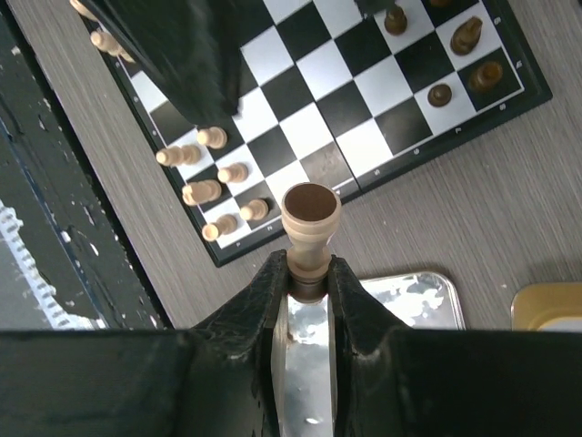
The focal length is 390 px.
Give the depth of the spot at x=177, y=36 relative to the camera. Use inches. 2.8 in
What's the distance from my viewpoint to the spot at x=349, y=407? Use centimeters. 6.0 cm
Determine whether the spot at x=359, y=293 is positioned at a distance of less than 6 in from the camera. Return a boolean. true
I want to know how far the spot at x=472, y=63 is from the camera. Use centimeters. 25.7 cm
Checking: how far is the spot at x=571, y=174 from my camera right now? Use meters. 0.265 m
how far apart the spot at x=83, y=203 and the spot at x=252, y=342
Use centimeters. 38.0 cm
